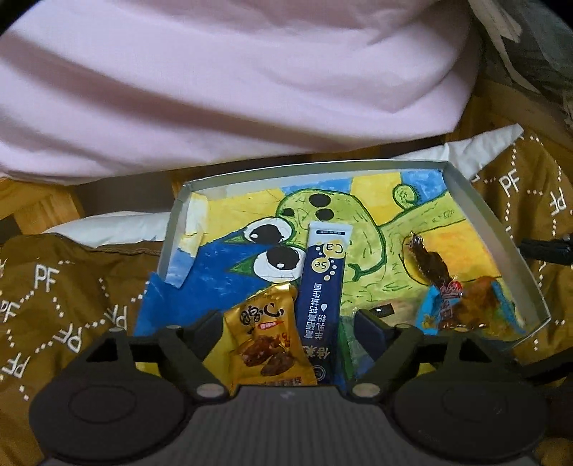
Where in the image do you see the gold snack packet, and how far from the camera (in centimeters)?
(267,337), 19.4 centimeters

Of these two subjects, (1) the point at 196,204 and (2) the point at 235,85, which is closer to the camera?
(2) the point at 235,85

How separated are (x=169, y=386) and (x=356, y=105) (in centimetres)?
34.1

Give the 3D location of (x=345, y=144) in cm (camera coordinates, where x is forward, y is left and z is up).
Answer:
(30.8, -7.1, 13.0)

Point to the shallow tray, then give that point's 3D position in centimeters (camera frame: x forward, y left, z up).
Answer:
(501, 244), at (22.4, -23.5, 0.5)

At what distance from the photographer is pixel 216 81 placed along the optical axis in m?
0.226

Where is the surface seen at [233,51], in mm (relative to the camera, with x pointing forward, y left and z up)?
(233, 62, 221)

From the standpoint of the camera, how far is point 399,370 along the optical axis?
0.067 meters

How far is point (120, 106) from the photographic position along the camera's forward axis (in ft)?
0.671

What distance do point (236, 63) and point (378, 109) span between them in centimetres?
19.1

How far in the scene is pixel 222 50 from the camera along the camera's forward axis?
227mm

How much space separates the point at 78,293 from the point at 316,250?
248 millimetres

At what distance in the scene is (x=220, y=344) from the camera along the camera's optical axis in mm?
199

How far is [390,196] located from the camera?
30.4cm

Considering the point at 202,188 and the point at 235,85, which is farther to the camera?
the point at 202,188

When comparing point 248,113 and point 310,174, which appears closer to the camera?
point 248,113

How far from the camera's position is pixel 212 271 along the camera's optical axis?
25.4 cm

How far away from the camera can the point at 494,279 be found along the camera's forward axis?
7.43 inches

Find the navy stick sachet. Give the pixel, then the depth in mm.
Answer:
(324,287), 224 mm

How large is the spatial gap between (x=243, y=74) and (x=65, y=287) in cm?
29.3
